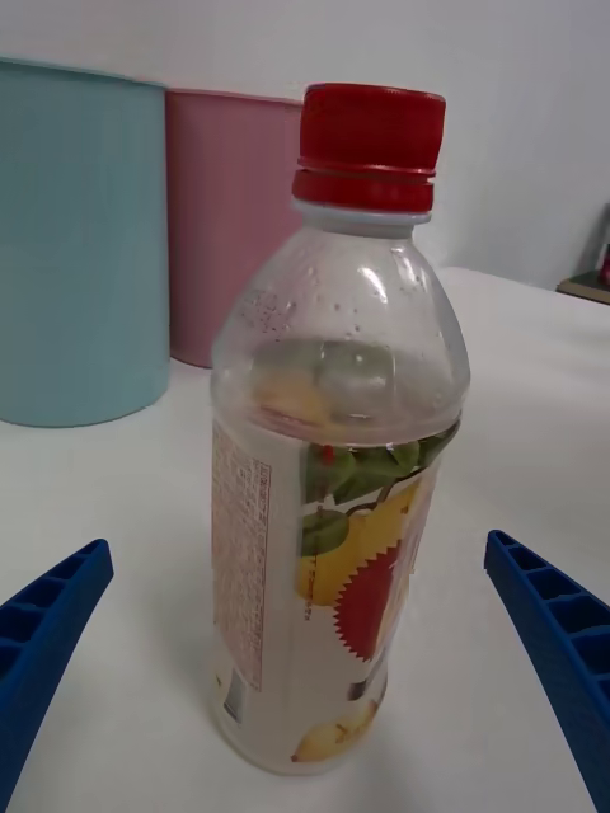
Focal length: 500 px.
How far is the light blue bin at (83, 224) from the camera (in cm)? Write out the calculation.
Actual size ≈ 21.9 cm
Edge pixels: (84, 73), (84, 423)
Apparent size = 423 − 73 = 350 px
Depth = focal length × actual size ÷ apparent size = 500 × 21.9 ÷ 350 = 31.3 cm
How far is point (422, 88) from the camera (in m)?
0.702
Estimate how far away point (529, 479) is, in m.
0.349
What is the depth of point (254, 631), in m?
0.147
